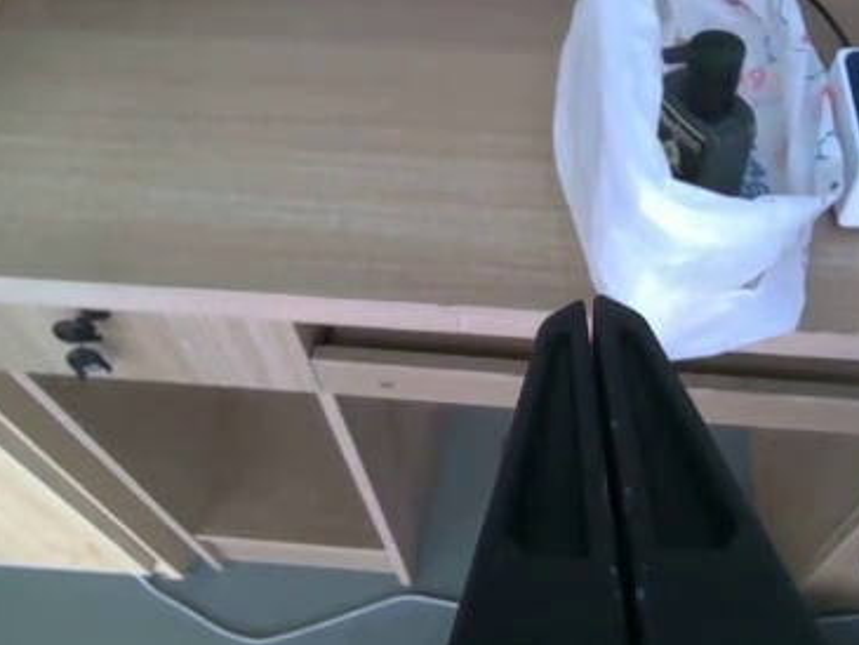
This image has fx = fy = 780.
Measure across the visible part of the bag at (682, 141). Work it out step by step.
True size: about 18.2 cm
Endpoints: (554, 141), (836, 141)
Apparent size = 836 - 554 = 282 px
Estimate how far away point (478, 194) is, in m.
0.544
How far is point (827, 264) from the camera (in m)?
0.509
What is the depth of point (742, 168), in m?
0.467
